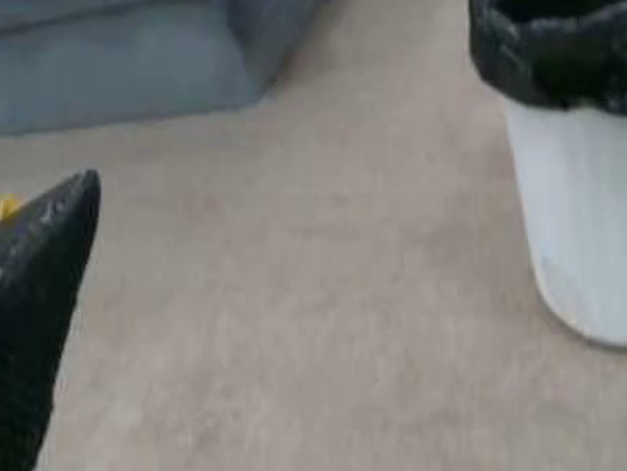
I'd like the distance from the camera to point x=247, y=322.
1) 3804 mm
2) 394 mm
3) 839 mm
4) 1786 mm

3

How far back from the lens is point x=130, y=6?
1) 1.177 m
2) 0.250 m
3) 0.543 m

1

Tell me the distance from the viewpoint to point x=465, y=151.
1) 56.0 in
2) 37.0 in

2

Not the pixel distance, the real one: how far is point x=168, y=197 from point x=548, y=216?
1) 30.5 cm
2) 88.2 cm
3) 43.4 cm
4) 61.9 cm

4

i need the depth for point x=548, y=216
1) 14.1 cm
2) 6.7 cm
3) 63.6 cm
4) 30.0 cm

3

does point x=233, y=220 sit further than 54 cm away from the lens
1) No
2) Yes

2

